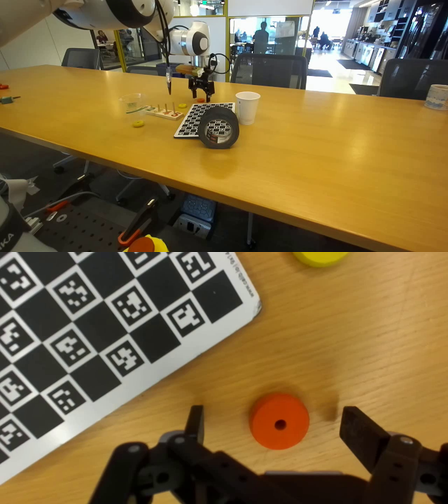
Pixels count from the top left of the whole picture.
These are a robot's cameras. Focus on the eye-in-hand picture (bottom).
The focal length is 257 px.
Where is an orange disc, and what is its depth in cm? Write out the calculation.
Position in the image: (279, 411)
Edges: (249, 426), (309, 414)
Apparent size = √((309 - 249)² + (426 - 414)²) = 61 px
True size ≈ 3.7 cm
Distance from the camera = focal length · true size / apparent size = 257 · 3.7 / 61 = 15.6 cm
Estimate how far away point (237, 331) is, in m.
0.150
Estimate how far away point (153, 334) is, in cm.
13.8
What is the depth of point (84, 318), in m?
0.133
